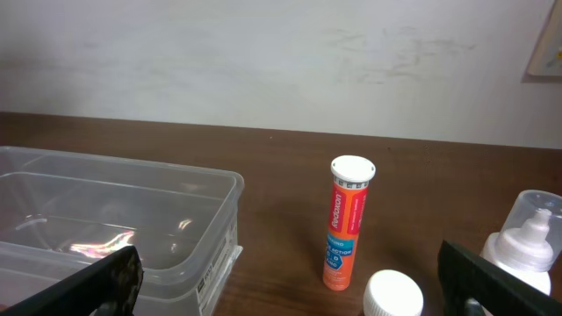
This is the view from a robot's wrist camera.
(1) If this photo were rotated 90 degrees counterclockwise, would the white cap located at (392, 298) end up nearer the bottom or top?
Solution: top
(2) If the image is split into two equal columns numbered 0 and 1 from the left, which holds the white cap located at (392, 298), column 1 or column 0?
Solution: column 1
